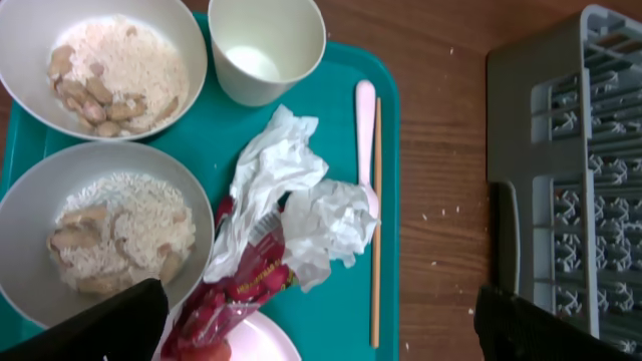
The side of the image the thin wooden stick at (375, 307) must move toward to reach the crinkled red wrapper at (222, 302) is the left.
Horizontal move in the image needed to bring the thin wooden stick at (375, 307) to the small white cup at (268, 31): left.
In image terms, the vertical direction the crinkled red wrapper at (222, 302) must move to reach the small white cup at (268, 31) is up.
